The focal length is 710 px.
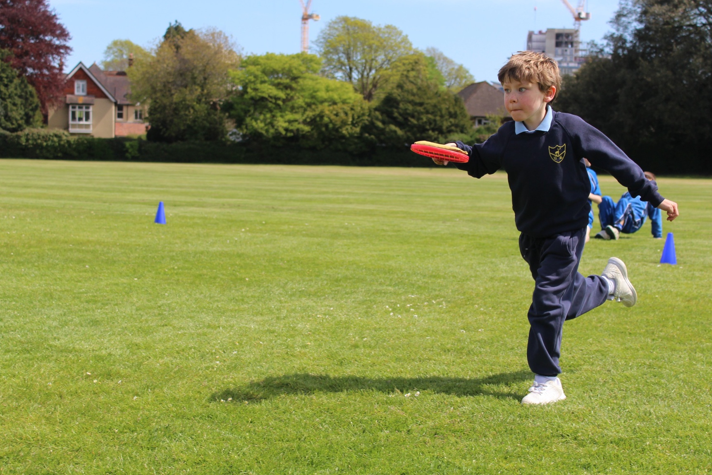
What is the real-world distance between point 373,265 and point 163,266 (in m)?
2.89

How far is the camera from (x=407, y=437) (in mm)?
3921

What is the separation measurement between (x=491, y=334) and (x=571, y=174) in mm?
2100

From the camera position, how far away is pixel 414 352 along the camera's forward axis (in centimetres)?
571

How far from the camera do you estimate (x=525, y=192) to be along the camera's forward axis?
15.4 ft

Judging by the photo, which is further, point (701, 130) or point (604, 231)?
point (701, 130)

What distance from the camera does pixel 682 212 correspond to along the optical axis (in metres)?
20.5

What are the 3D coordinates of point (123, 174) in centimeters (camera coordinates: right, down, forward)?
(-1208, -327, 3677)

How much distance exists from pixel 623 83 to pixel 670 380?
55.7 m

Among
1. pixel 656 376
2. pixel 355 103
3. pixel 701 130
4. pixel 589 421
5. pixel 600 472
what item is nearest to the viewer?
pixel 600 472

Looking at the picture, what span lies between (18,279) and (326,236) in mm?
5799

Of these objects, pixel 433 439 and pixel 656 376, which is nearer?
pixel 433 439

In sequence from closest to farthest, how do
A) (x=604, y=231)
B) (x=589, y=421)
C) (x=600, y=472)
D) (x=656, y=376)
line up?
(x=600, y=472) < (x=589, y=421) < (x=656, y=376) < (x=604, y=231)

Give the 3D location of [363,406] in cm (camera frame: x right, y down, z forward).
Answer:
(5, 105, 440)

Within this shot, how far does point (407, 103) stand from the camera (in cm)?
6984

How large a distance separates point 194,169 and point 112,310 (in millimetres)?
41982

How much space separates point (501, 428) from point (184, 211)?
14.0 meters

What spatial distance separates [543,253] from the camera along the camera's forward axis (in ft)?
15.8

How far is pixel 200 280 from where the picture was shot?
28.4ft

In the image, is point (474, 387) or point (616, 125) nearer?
point (474, 387)

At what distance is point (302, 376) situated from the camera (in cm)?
500

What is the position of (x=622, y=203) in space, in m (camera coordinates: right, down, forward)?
(5.27, -0.67, 13.93)

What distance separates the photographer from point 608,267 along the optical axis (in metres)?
5.65
